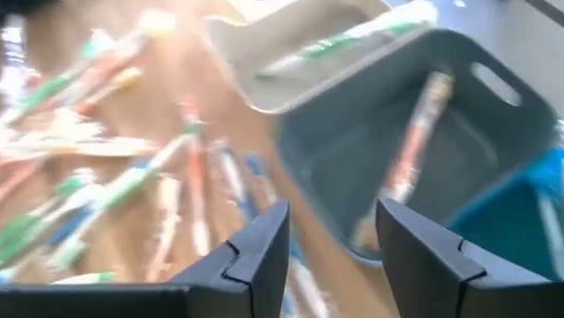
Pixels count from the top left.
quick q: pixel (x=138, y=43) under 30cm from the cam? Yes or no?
no

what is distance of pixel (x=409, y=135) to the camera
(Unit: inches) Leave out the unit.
11.8

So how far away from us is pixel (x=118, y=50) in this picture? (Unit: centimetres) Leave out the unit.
42.6

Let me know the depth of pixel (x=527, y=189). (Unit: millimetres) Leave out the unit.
281

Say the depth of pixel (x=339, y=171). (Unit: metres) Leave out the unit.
0.325

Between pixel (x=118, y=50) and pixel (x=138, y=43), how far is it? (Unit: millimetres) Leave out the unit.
25

